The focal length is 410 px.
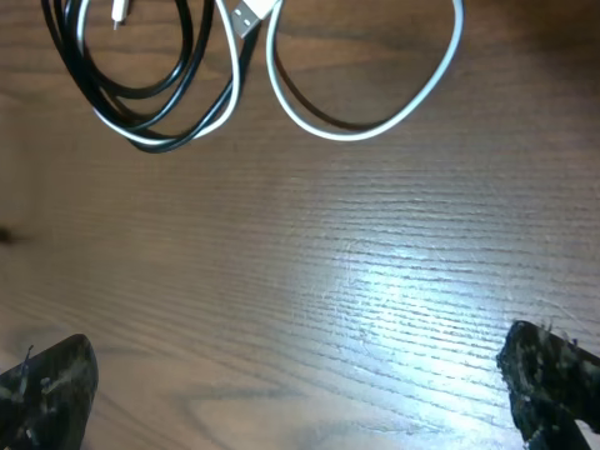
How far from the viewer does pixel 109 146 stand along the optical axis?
0.256 meters

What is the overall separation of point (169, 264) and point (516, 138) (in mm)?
205

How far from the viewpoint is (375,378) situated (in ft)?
0.708

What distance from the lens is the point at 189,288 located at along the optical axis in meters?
0.257

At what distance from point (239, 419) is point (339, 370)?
0.090 metres

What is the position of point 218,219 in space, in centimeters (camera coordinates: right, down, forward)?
(-4.7, -0.3, 23.3)

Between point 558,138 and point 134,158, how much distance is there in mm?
222

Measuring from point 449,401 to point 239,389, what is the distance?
0.129 m

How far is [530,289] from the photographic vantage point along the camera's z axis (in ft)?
0.568

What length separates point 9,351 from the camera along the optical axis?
1.247 ft

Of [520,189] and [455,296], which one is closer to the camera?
[520,189]

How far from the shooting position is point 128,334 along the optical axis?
0.970 ft

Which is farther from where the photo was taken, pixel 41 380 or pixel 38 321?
pixel 38 321

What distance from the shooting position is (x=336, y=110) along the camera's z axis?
0.188m

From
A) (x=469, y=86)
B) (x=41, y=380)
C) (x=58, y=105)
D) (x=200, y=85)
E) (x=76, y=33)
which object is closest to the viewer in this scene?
(x=41, y=380)

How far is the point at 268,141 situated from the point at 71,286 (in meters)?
0.213

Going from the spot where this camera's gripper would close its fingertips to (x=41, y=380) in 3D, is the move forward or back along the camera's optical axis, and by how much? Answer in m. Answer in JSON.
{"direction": "back", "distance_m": 0.021}

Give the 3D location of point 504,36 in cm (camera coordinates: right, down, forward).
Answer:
(7.7, -7.1, 15.4)

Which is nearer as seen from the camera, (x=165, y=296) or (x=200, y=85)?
(x=200, y=85)

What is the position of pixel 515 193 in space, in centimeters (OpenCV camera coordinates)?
(8.7, -1.3, 16.6)

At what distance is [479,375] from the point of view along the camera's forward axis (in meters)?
0.192

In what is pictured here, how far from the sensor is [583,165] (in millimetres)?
154

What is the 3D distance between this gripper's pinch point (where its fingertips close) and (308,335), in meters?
0.135

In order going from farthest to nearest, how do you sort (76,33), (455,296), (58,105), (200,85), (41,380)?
(58,105) > (76,33) > (200,85) > (455,296) > (41,380)

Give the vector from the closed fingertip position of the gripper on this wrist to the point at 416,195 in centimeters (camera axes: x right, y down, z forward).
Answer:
(5.5, -4.8, 8.8)

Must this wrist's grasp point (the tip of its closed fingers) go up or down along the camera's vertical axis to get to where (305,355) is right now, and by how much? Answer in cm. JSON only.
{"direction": "down", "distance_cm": 4.0}

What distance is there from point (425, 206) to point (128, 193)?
18.5 cm
